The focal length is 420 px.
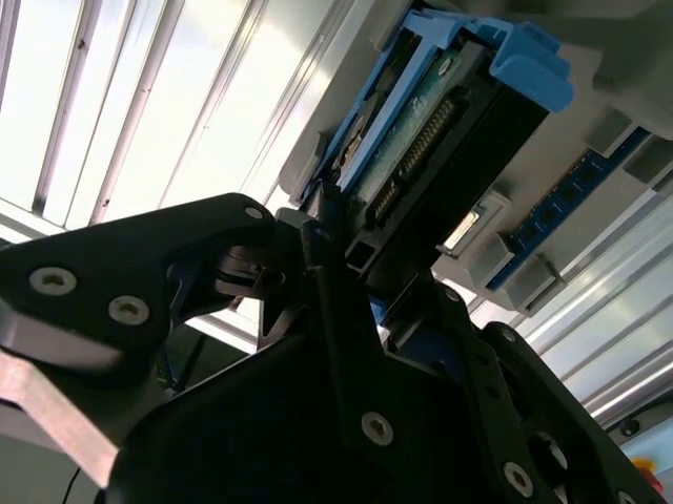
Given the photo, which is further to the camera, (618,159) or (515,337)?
(618,159)

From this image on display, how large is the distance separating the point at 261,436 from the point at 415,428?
1.13 inches

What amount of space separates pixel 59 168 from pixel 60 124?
3.3cm

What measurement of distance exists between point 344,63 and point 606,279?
0.249m

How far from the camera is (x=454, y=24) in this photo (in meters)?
0.119

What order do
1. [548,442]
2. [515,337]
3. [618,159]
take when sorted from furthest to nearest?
[618,159] > [515,337] > [548,442]

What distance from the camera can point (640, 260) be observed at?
0.990ft

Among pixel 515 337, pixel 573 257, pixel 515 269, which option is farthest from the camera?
pixel 573 257

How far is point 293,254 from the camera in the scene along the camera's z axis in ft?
0.367

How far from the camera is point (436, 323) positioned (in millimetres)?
109

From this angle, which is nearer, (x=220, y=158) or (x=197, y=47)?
(x=197, y=47)

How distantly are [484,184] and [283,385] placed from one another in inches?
2.72

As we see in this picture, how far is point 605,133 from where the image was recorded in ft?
0.796

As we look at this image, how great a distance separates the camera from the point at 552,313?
0.332m

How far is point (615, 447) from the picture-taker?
0.090 meters

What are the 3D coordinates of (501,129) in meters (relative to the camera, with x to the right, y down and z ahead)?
(0.039, -0.028, 0.097)

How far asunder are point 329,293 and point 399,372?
0.071 ft

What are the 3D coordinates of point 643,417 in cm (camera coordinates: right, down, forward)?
(27.3, 14.8, 36.5)

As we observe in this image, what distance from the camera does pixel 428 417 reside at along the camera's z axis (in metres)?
0.079

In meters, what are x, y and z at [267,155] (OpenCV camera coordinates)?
(-0.044, -0.062, 0.276)

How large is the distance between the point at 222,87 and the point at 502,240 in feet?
0.675

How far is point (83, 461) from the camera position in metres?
0.061
